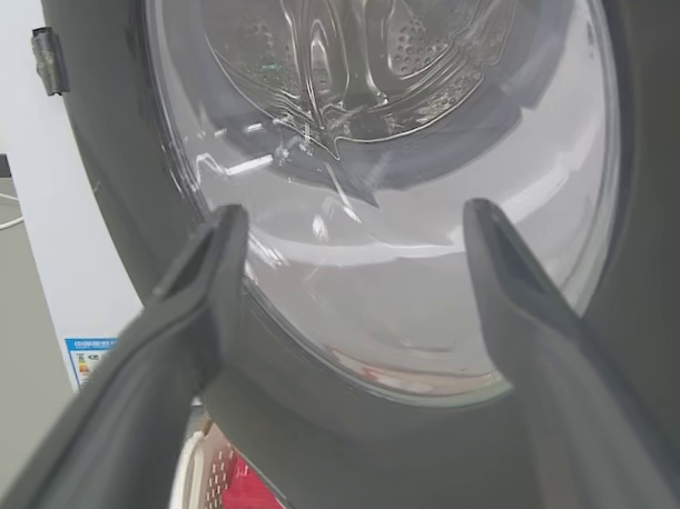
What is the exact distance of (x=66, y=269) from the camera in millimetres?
542

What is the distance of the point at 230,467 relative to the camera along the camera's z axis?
52.4 cm

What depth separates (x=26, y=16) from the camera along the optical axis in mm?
390

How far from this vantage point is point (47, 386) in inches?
29.00

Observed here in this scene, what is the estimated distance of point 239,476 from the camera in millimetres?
514

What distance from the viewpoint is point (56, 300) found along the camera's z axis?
0.564 m

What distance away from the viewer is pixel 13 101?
0.434 m
